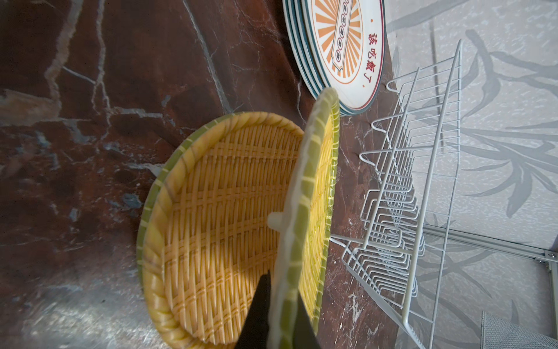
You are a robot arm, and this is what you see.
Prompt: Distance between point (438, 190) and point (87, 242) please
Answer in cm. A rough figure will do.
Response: about 92 centimeters

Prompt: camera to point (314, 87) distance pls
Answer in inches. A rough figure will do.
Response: about 8 inches

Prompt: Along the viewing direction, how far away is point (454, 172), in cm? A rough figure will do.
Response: about 63 centimeters

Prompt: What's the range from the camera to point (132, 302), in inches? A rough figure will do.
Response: about 5 inches

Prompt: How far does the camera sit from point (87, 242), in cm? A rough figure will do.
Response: about 11 centimeters

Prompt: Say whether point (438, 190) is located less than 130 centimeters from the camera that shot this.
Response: yes

